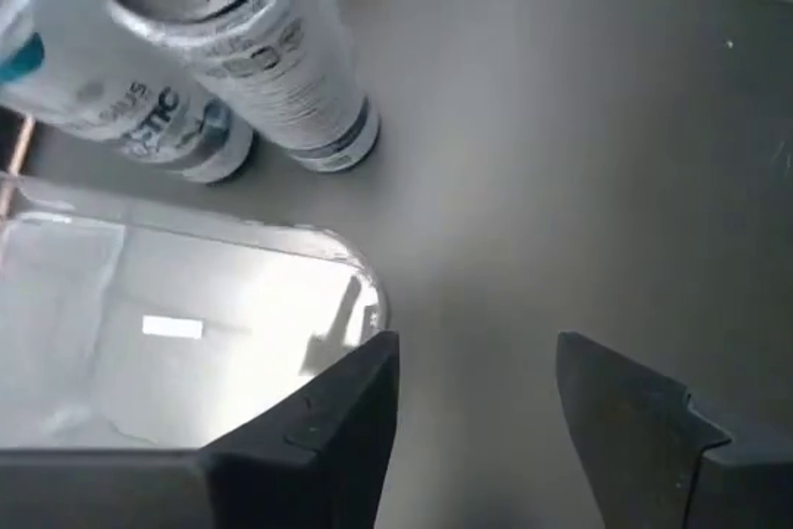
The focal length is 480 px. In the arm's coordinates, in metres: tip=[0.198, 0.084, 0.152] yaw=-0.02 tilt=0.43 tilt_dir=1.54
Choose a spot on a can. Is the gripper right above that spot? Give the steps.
Can: at (50, 72)
Going straight down, the gripper lands at: (462, 327)
Gap right in the picture ≈ -0.130 m
Gap up in the picture ≈ 0.081 m
Picture right, in the arm's axes = (cos(yaw), sin(yaw)) = (cos(-0.02), sin(-0.02)) = (1.000, -0.020)
Picture up, in the arm's axes = (-sin(yaw), cos(yaw)) = (0.020, 1.000)
Move = gap right × picture right + gap up × picture up = -0.130 × (1.000, -0.020) + 0.081 × (0.020, 1.000) = (-0.128, 0.084) m
Goal = tip + move = (0.198, 0.084) + (-0.128, 0.084) = (0.070, 0.168) m
Distance to move = √((-0.128)² + 0.084²) = 0.153 m
Lined up (within 0.02 m)? 0.153 ≥ 0.02, so no
